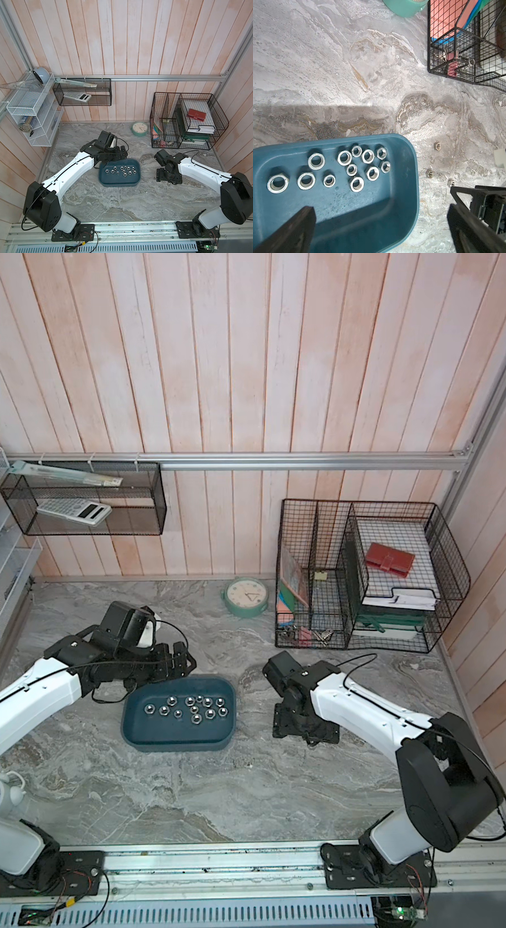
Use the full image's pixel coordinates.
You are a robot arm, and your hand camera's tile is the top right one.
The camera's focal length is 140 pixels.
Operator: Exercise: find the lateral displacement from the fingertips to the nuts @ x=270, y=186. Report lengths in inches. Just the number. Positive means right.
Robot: -5.8
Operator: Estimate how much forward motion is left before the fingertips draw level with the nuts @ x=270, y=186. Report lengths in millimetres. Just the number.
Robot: 74
